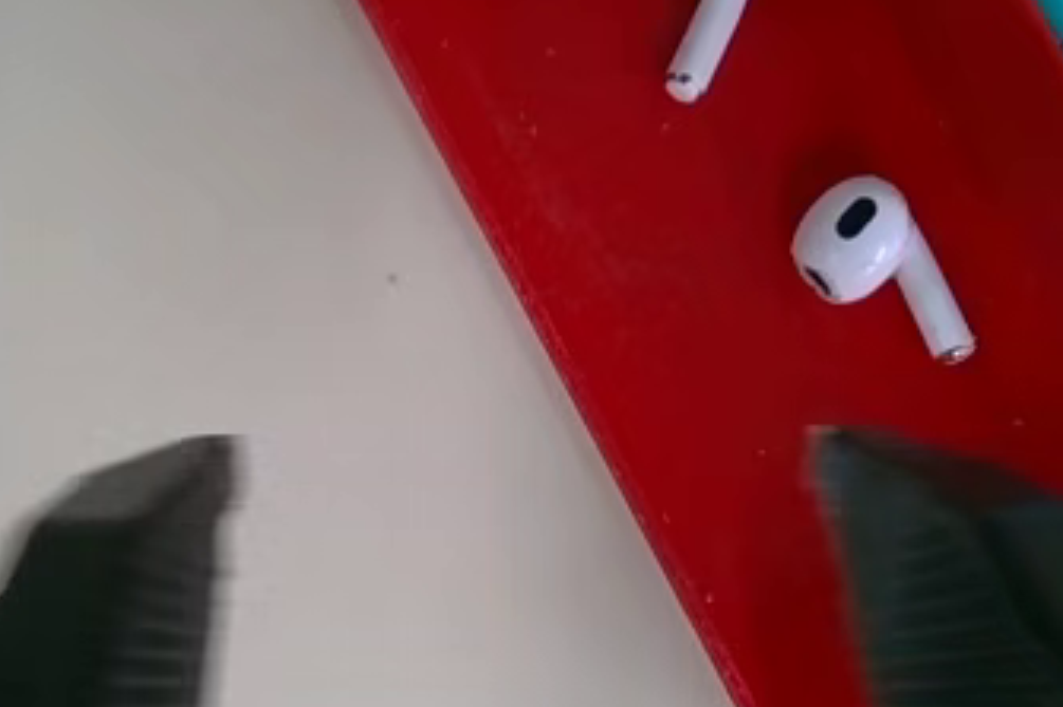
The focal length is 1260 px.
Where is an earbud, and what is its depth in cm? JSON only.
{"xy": [855, 239], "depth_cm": 21.4}
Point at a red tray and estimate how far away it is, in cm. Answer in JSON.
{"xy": [537, 26], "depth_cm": 22.7}
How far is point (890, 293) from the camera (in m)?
0.23
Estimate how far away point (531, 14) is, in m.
0.23
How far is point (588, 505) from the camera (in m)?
0.23
